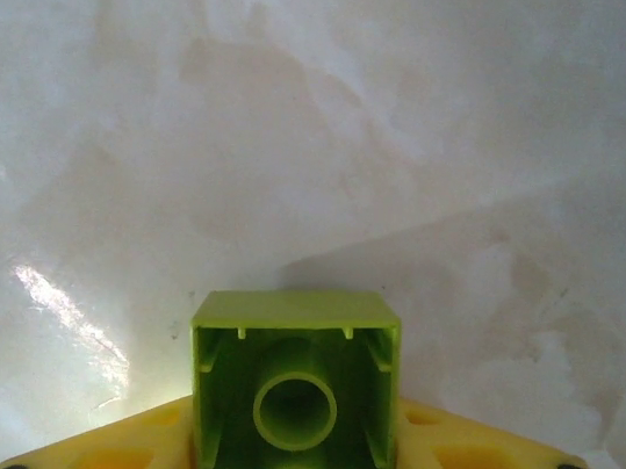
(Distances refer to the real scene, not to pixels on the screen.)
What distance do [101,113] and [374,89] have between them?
0.168 feet

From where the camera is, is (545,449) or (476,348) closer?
(545,449)

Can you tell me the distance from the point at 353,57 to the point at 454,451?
0.070 metres

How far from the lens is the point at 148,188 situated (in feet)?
0.282

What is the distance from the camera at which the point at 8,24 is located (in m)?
0.081

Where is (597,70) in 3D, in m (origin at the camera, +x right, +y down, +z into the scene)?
(0.054, -0.031, 0.090)

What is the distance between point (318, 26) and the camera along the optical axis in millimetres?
85

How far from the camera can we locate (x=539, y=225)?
0.303 ft

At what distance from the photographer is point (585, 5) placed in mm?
88

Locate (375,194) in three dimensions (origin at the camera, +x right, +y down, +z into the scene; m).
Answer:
(0.012, -0.008, 0.089)

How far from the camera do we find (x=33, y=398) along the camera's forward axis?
89 mm

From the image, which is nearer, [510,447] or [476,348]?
[510,447]

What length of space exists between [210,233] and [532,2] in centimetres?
7.4

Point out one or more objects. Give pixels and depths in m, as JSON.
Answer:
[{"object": "lime green brick", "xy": [295, 410], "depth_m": 0.080}, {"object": "marbled table", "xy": [267, 137], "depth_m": 0.087}]

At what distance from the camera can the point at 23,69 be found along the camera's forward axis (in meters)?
0.082

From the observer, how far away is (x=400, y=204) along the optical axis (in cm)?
9.0

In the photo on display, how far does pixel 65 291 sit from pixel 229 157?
1.64 inches
